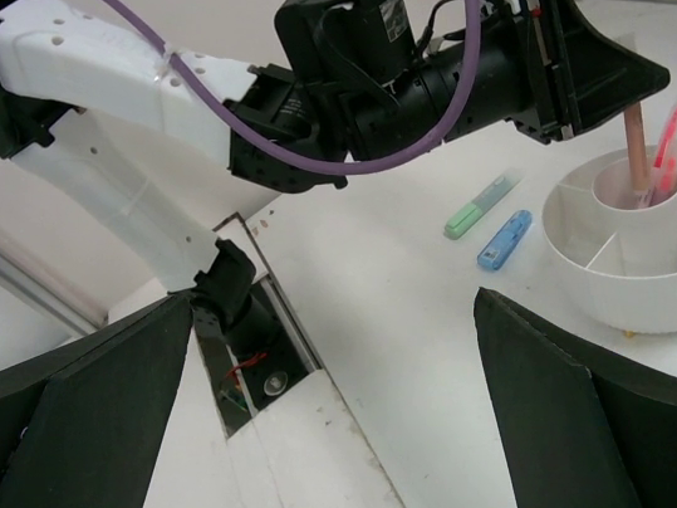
How far apart are the jaw tips and the organizer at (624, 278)? Reply in plain English. I'd put it at 28.1 cm.
Give me the side offset to the blue marker, measured from the fingertips. Reply in plain English. 15.8 cm to the right, roughly.
15 cm forward along the gripper axis — would that still leave it short of the blue marker? Yes.
